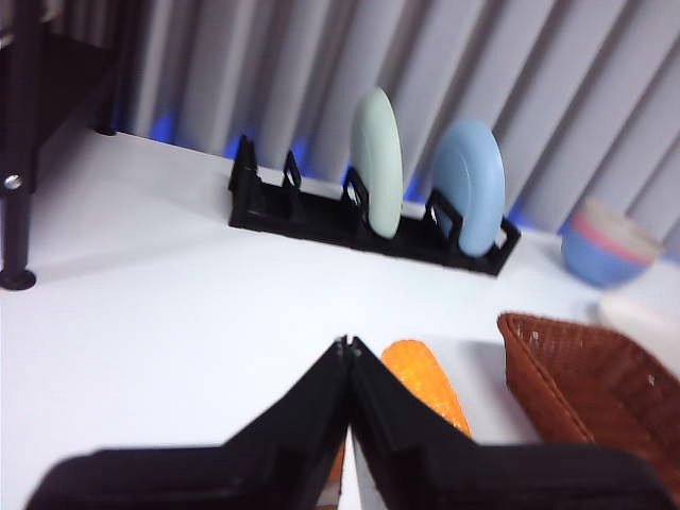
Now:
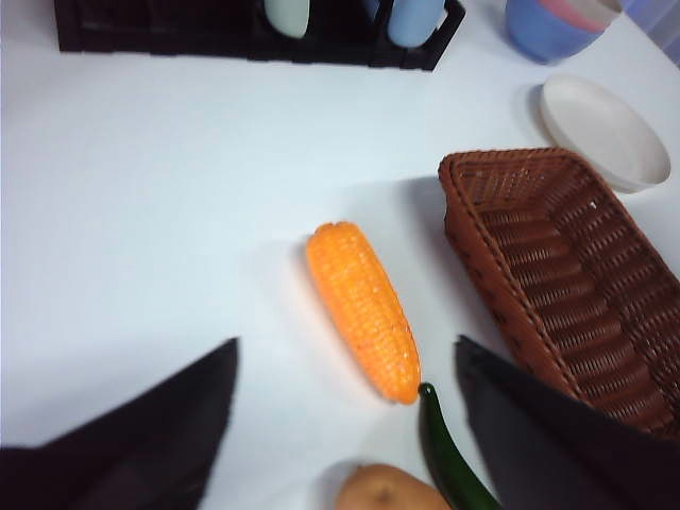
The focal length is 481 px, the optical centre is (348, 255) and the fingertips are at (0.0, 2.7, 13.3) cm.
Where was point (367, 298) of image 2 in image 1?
[428, 389]
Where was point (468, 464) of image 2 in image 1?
out of view
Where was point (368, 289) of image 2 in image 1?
[430, 384]
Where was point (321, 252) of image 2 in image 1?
[393, 356]
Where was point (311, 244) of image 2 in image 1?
[386, 351]
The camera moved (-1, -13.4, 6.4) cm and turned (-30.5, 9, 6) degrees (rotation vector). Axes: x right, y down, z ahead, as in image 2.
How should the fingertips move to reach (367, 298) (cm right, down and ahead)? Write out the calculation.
In image 1: (428, 389)
Lens distortion: small
Without the rotation = (428, 389) rotated by (30.5, -9, -6) degrees = (350, 122)
Disparity in y = 122 - 298 = -176 px
Pixels from centre = 122 - 255 = -133 px
Depth = (focal length × move down - pixels from centre × move ahead) / disparity = (481 × (-13.4) - (-133) × 6.4) / (-176) = (-6445.4 - (-851.2)) / (-176) = -5594.2 / (-176) = 31.8 cm
Right of the camera = (x - centre x) × depth / focal length = (367 - 348) × 31.8 / 481 = 1.3 cm
Down from the camera = (y - centre y) × depth / focal length = (298 - 255) × 31.8 / 481 = 2.8 cm
From the fingertips = (right, down, depth) - fingertips = (1.3, 2.8, 31.8) - (0.0, 2.7, 13.3) = (1.3, 0.1, 18.5) cm
Between the fingers? no
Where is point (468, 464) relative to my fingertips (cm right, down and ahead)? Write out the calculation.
In image 1: out of view, so can't triangulate
Depth by eye ≈ 30.5 cm
Right of the camera = (x - centre x) × depth / focal length = (468 - 348) × 30.5 / 481 = 7.6 cm
Down from the camera = (y - centre y) × depth / focal length = (464 - 255) × 30.5 / 481 = 13.3 cm
From the fingertips = (right, down, depth) - fingertips = (7.6, 13.3, 30.5) - (0.0, 2.7, 13.3) = (7.6, 10.6, 17.2) cm
Between the fingers? no
